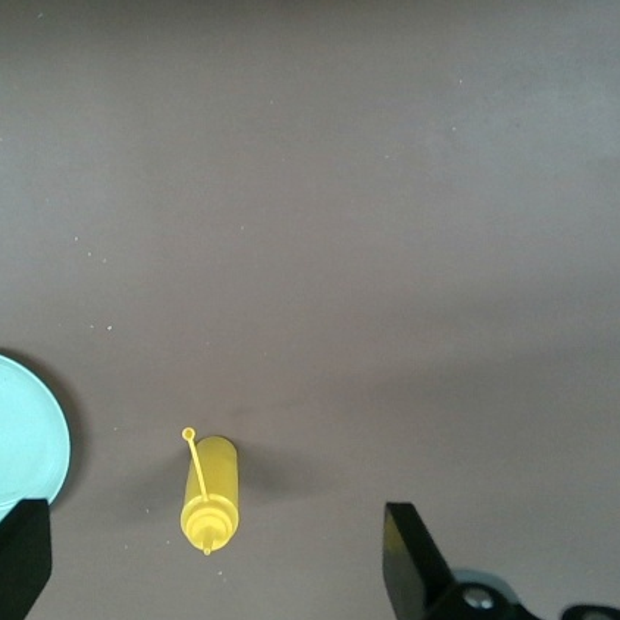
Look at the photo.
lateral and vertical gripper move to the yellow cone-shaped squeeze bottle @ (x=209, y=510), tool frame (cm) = 2.8 left, 13.6 down
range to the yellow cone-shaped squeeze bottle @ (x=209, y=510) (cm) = 45.6
